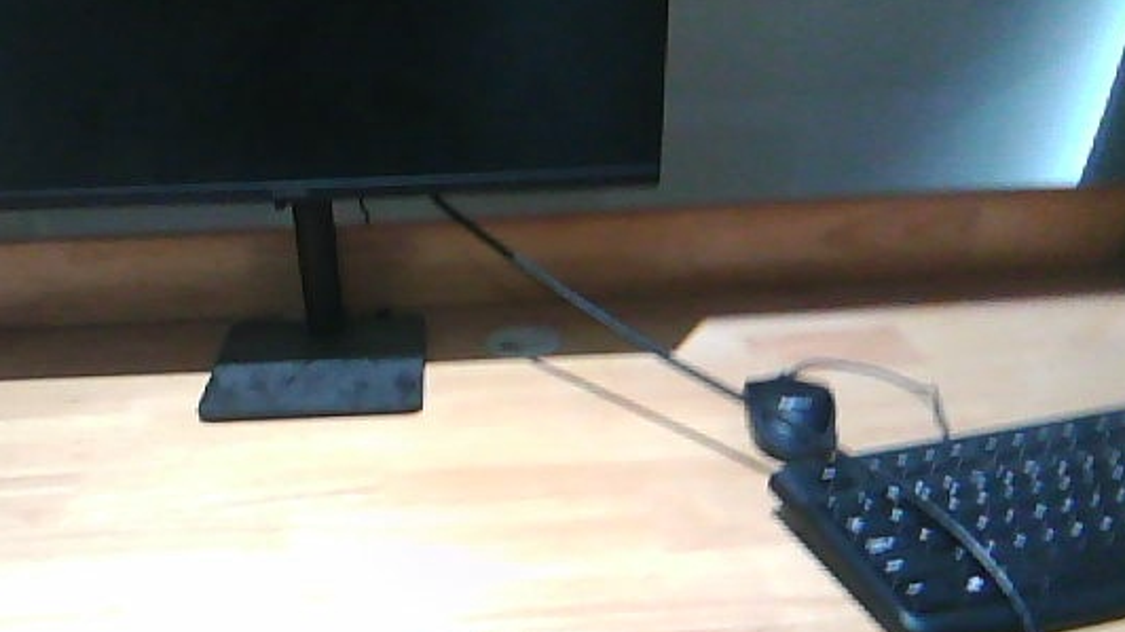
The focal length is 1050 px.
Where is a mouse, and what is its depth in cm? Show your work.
Pixel: (791, 417)
Edge pixels: (748, 423), (834, 411)
Apparent span = sqrt((834 - 748)**2 + (423 - 411)**2) = 87 px
True span ~ 5.7 cm
Distance from the camera = focal length * true span / apparent span = 1050 * 5.7 / 87 = 68.8 cm
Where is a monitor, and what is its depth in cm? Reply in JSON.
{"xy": [269, 83], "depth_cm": 74.3}
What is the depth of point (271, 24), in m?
0.724
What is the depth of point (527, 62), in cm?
74.5
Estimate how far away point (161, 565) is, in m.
0.628
